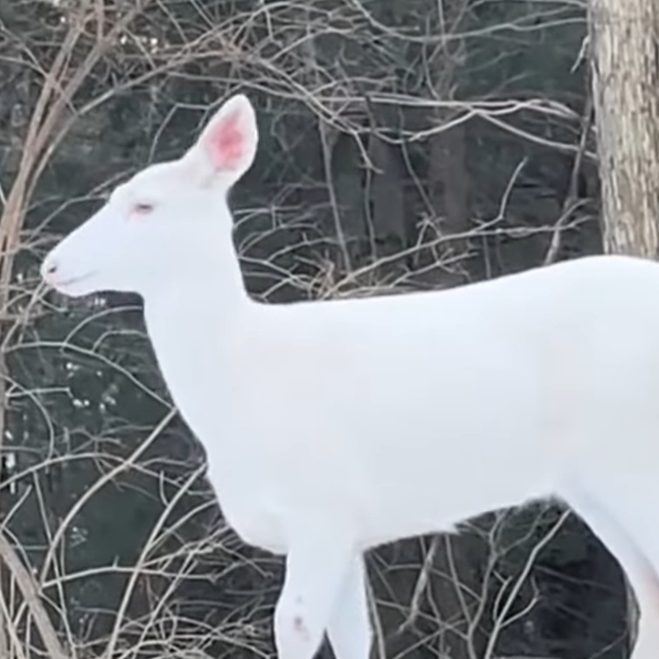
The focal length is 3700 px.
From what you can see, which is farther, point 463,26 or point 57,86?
point 463,26

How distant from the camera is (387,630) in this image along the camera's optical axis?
12167 mm

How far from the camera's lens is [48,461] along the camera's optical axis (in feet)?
32.1

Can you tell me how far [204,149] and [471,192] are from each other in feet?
28.0

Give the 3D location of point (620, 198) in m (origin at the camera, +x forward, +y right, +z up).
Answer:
(9.05, 0.71, 0.32)

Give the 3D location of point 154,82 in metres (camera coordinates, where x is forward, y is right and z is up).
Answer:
(11.58, -0.55, 0.77)

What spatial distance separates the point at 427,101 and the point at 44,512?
2.09 metres

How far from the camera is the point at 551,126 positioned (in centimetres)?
1267

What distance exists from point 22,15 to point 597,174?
1.85m

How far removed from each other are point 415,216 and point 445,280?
128cm

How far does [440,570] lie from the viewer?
12.2 meters

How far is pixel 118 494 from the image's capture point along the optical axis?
11.8m

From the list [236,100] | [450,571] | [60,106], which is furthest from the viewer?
[450,571]

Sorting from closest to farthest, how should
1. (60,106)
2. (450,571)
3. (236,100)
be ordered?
1. (236,100)
2. (60,106)
3. (450,571)

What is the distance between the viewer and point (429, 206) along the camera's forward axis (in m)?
12.6

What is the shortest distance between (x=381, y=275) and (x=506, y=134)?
1605 mm

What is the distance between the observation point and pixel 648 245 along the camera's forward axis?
8.92 meters

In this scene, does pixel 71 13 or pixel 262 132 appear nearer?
pixel 71 13

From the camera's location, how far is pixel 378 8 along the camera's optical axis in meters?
12.1

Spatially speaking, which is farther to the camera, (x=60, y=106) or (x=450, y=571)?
(x=450, y=571)

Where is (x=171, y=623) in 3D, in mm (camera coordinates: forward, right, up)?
(10716, -457, -853)

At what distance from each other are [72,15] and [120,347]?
1375mm

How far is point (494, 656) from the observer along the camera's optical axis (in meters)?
12.4
